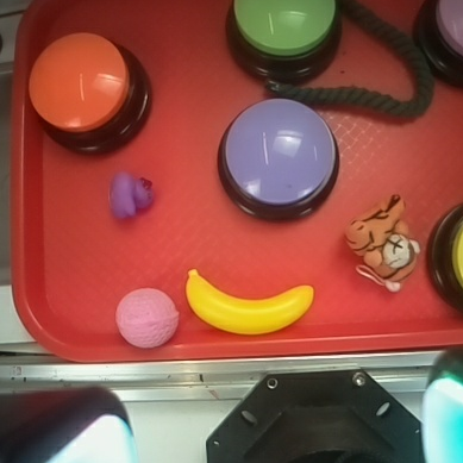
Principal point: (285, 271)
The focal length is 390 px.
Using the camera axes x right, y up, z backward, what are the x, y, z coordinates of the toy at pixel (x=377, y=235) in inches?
(2.5, 1.0, -10.5)

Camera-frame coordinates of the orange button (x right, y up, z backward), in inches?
(-5.6, 5.2, -10.2)

